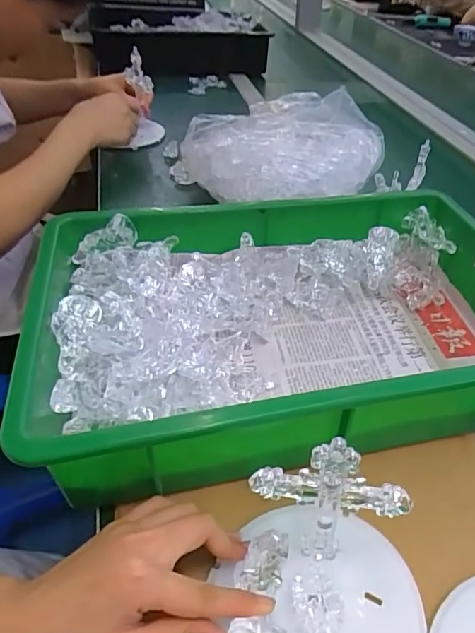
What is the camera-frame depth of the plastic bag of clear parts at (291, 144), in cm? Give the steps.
Opposite edges: (171, 167), (384, 144)
Real size across the view ≈ 28.8 cm
Size in pixels = √((384 − 171)² + (167 − 144)²) = 214 px
Focal length ≈ 480 px
Distance from the camera = focal length × real size ÷ size in pixels = 480 × 28.8 ÷ 214 = 64.6 cm
